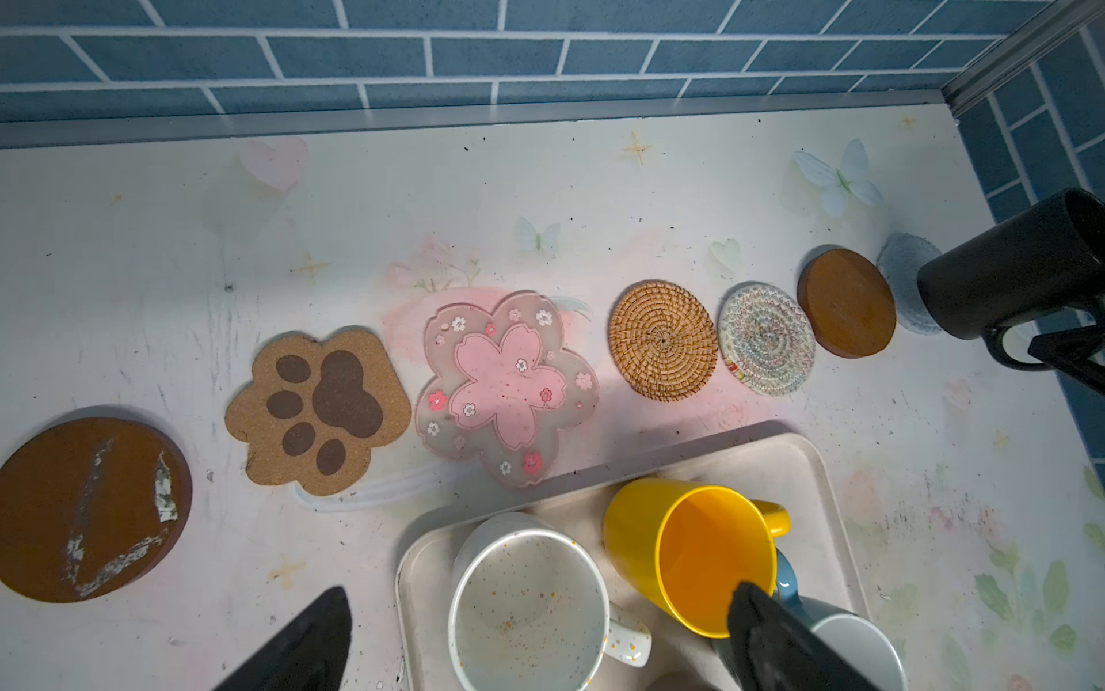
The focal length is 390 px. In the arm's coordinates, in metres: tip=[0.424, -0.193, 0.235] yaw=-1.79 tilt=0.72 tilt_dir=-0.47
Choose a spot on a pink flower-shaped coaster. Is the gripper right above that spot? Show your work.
Pink flower-shaped coaster: pixel (512, 390)
Going straight down, the gripper lands at: (483, 498)
Error right in the image ≈ 0.022 m
Error up in the image ≈ 0.081 m
Image right, in the arm's axes = (cos(yaw), sin(yaw)) = (cos(-1.79), sin(-1.79)) = (-0.217, -0.976)
Image up, in the arm's axes = (-sin(yaw), cos(yaw)) = (0.976, -0.217)
Move = error right · image right + error up · image up = 0.022 · (-0.217, -0.976) + 0.081 · (0.976, -0.217) = (0.074, -0.039) m
Goal = tip + move = (0.424, -0.193) + (0.074, -0.039) = (0.498, -0.232) m
Distance to move = √(0.074² + (-0.039)²) = 0.084 m
Lined up (within 0.02 m)? 0.084 ≥ 0.02, so no
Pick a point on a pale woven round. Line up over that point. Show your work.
Pale woven round: pixel (662, 325)
Going straight down, the gripper lands at: (483, 498)
Error right in the image ≈ 0.161 m
Error up in the image ≈ 0.141 m
Image right, in the arm's axes = (cos(yaw), sin(yaw)) = (cos(-1.79), sin(-1.79)) = (-0.217, -0.976)
Image up, in the arm's axes = (-sin(yaw), cos(yaw)) = (0.976, -0.217)
Move = error right · image right + error up · image up = 0.161 · (-0.217, -0.976) + 0.141 · (0.976, -0.217) = (0.103, -0.188) m
Goal = tip + move = (0.424, -0.193) + (0.103, -0.188) = (0.527, -0.381) m
Distance to move = √(0.103² + (-0.188)²) = 0.214 m
Lined up before moving (within 0.02 m)? 0.214 ≥ 0.02, so no
